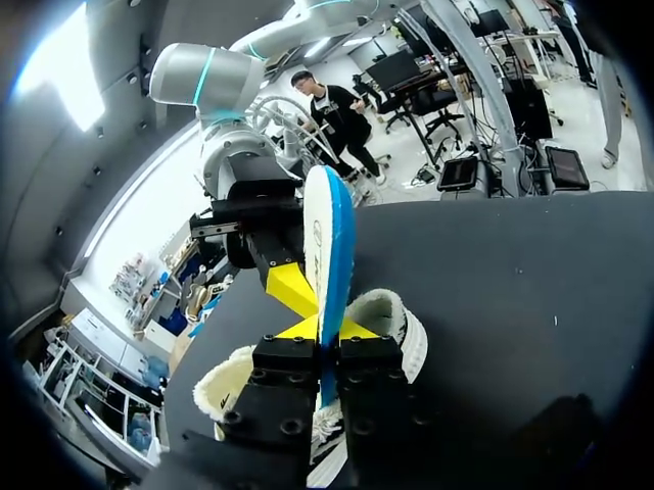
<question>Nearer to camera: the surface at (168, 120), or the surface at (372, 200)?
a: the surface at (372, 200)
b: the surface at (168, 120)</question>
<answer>a</answer>
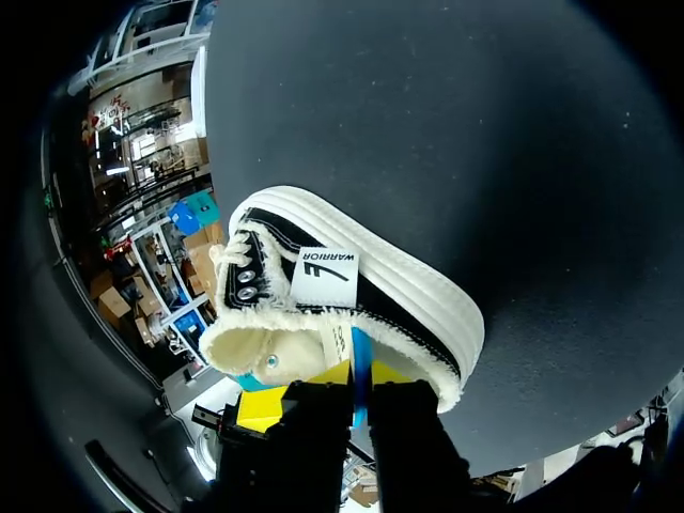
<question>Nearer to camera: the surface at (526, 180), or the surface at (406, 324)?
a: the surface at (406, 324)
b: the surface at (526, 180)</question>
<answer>b</answer>
